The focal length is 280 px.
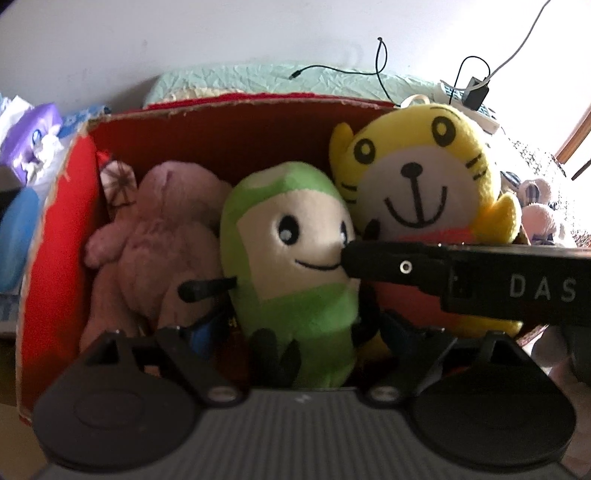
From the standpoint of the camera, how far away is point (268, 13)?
395 mm

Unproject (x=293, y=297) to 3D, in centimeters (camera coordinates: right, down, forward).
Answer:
(-0.1, 2.6, 12.2)

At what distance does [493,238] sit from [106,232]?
23.4 cm

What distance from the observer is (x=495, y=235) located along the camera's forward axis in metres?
0.130

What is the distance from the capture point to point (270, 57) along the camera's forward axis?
47.7cm

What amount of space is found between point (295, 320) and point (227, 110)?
5.55 inches

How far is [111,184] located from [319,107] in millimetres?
165

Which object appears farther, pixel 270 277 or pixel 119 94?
pixel 119 94

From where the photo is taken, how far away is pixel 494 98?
61.9 cm

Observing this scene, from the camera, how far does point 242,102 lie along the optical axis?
16.9 centimetres

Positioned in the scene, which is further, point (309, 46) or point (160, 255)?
point (309, 46)

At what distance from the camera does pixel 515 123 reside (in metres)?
0.713

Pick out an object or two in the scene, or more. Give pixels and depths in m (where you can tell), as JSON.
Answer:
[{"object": "red cardboard box", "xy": [54, 228]}, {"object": "yellow tiger", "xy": [416, 184], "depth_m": 0.145}]

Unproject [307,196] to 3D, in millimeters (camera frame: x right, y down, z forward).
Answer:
(6, -21, 134)

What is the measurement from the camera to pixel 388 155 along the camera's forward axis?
153 millimetres

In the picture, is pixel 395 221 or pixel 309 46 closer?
pixel 395 221

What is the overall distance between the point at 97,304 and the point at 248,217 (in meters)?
0.108

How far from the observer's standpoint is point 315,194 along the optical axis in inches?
5.38
